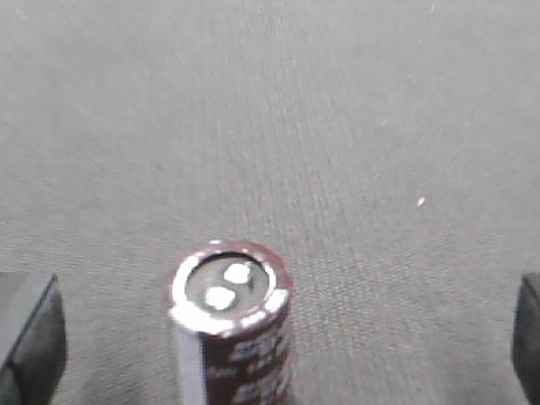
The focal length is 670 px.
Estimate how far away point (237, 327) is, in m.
0.149
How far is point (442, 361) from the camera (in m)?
0.198
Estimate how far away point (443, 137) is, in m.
0.291
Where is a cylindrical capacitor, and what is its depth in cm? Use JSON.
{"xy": [233, 353], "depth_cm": 15.2}
